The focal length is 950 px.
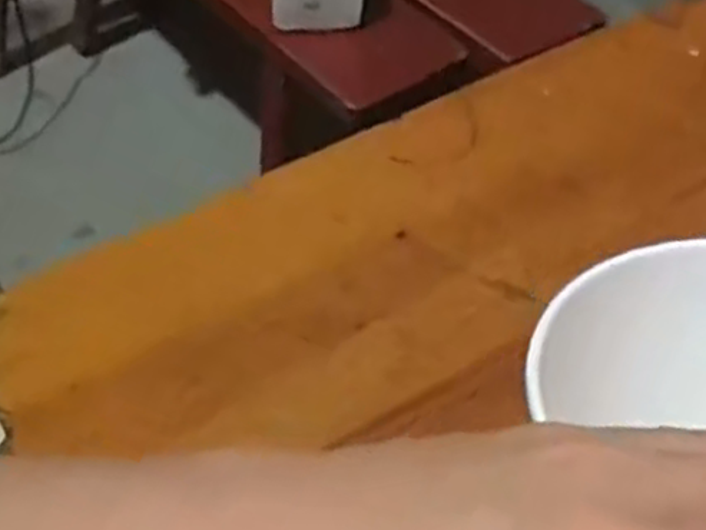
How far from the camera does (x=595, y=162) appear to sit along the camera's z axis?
0.57 m

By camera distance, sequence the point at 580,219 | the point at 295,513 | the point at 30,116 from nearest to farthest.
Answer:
the point at 295,513, the point at 580,219, the point at 30,116

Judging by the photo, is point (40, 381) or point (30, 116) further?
point (30, 116)

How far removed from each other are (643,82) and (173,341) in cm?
36.3

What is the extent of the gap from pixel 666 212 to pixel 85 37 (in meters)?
1.32

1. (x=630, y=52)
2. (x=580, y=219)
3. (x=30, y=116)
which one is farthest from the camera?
(x=30, y=116)

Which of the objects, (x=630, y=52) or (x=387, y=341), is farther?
(x=630, y=52)

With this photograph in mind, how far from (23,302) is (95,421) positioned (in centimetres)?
8.7

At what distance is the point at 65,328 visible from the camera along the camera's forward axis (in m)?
0.47

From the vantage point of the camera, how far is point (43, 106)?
62.71 inches

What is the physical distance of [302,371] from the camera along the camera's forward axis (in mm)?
470

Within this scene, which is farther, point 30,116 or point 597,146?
point 30,116

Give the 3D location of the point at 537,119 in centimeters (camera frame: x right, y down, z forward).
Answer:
(11.7, -9.2, 58.8)

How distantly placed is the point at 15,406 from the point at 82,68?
1.31 metres

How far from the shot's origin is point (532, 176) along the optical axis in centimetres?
56.5

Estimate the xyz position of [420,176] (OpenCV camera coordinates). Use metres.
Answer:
(0.040, -0.053, 0.556)

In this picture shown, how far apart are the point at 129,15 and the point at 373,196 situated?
1.28m

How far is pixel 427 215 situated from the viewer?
1.774ft

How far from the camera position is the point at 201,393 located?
45.3 centimetres

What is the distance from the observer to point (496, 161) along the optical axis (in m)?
0.57

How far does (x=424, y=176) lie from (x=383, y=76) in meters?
0.47

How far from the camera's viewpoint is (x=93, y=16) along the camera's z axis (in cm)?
164.6

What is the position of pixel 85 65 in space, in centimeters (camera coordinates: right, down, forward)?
(-45.7, -34.6, 165.0)
